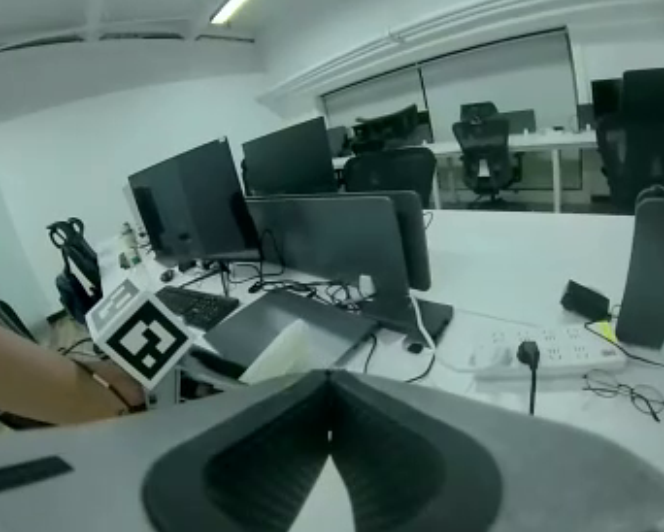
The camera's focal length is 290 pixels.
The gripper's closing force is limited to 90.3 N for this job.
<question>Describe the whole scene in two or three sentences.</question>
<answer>The view looks over a gripper's dark jaws at a white office desk crowded with monitors, a keyboard, tangled cables and a white power strip. A black-and-white square marker stands out at the left, near what looks like a person's bare arm or leg. Behind the desk are more workstations, black mesh office chairs and a wide window.</answer>
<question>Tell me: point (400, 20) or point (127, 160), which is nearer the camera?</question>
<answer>point (400, 20)</answer>
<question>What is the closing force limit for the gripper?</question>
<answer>90.3 N</answer>
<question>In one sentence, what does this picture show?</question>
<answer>It shows a cluttered white office desk with several monitors and cables, seen from just behind a gripper, with empty office chairs in the background.</answer>
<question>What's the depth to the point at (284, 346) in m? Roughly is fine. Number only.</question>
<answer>0.4</answer>
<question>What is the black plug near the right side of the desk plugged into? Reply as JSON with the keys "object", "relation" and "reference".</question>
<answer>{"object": "black plug", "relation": "in", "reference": "white power strip"}</answer>
